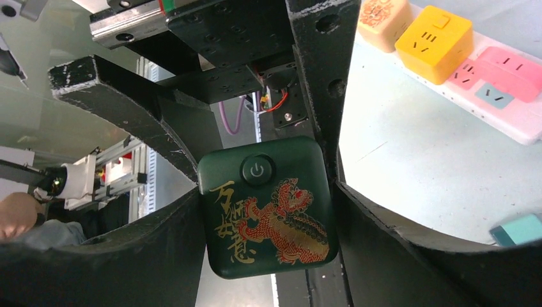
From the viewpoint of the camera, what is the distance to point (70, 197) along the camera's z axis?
869 millimetres

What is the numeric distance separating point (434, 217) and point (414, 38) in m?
0.226

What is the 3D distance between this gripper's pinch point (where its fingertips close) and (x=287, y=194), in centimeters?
3.2

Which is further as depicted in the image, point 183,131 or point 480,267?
point 183,131

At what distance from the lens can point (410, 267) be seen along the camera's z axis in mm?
64

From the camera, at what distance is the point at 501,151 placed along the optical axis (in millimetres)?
328

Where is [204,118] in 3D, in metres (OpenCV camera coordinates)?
(-0.042, -0.022, 0.168)

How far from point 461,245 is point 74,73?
0.407ft

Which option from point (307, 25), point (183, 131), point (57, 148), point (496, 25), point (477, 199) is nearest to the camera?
point (307, 25)

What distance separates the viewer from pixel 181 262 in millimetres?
94

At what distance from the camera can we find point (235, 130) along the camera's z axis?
585 millimetres

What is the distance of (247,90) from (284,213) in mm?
90

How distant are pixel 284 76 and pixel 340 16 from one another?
1.395 feet

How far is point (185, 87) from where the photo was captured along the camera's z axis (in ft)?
0.483

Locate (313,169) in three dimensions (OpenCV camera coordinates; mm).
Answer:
(17, 6, 118)

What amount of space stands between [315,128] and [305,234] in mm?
49

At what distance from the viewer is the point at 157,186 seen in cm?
71.2

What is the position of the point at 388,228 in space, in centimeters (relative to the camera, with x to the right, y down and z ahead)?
(3.5, 2.2, 8.3)

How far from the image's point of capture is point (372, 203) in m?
0.107

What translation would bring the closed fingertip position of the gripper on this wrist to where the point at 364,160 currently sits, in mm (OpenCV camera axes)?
(140, -9, 271)

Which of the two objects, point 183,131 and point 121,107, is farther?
point 183,131

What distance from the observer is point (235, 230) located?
0.119 metres

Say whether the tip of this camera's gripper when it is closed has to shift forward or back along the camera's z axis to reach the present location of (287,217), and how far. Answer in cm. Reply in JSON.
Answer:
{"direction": "back", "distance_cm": 3.3}

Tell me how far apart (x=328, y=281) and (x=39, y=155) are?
2.638m

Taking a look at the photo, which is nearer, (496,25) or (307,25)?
(307,25)

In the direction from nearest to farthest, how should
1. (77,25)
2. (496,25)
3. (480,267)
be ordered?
(480,267)
(496,25)
(77,25)

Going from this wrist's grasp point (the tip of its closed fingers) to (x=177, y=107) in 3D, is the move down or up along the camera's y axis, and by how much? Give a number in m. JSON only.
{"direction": "up", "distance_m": 0.041}
